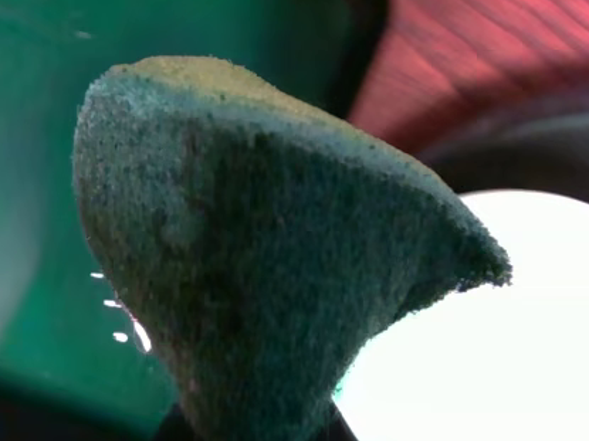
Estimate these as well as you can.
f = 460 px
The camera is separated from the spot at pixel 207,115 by 0.06 meters.
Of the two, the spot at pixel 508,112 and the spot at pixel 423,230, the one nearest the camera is the spot at pixel 423,230.
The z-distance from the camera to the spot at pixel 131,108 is 0.07 meters.
